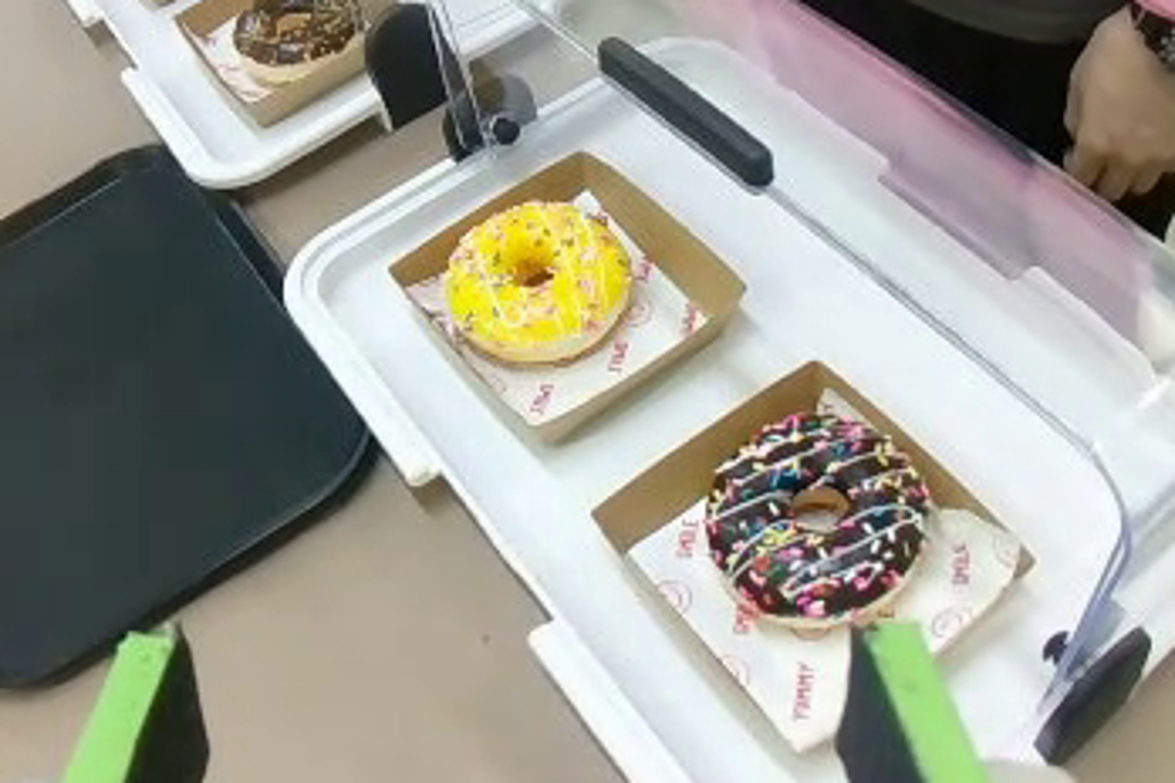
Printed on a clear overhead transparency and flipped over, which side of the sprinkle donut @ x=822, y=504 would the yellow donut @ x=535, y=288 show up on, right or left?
Right
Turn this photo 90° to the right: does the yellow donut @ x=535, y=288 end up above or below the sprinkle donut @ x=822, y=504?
Above
